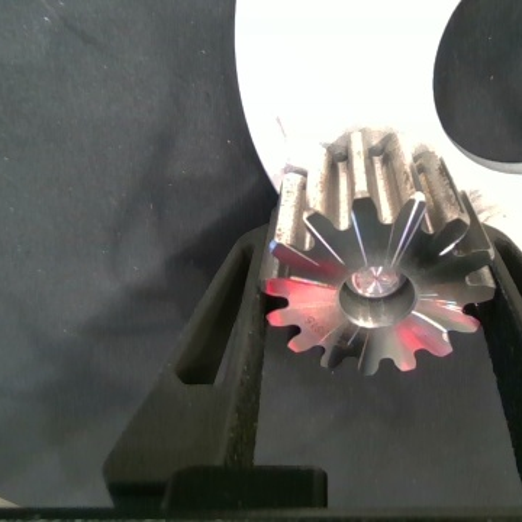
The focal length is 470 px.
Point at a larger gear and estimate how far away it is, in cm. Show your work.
Position in the image: (382, 253)
Opposite edges: (272, 231), (491, 275)
Span in the image = √((491 - 272)² + (275 - 231)²) = 223 px
Physical span ≈ 4.7 cm
Distance = focal length · physical span / span in the image = 470 · 4.7 / 223 = 9.9 cm
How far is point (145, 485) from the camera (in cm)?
6.3
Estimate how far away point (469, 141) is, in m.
0.12
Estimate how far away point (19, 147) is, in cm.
12.3
